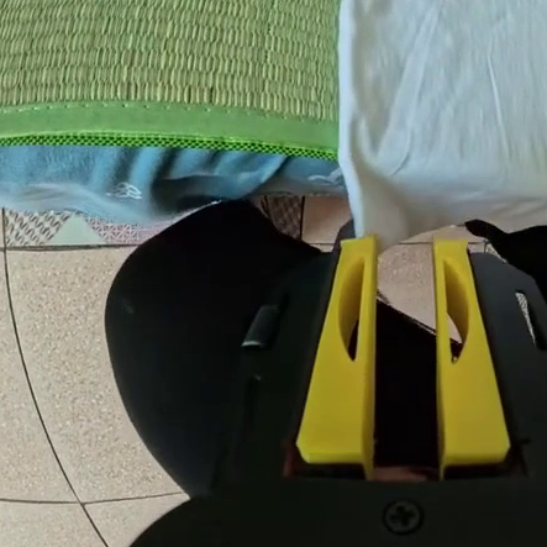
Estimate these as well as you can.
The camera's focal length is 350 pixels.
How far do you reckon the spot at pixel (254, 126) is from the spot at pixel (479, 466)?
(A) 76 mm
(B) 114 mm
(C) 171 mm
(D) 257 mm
(C) 171 mm
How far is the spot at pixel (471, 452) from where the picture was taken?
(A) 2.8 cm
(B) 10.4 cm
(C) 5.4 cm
(C) 5.4 cm
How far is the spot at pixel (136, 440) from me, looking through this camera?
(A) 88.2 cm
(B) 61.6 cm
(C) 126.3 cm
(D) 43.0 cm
(A) 88.2 cm
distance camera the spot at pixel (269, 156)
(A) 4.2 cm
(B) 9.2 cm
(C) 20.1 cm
(C) 20.1 cm
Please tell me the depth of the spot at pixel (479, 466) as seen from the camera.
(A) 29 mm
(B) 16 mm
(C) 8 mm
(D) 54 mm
(D) 54 mm
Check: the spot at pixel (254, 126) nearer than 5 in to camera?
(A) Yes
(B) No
(B) No
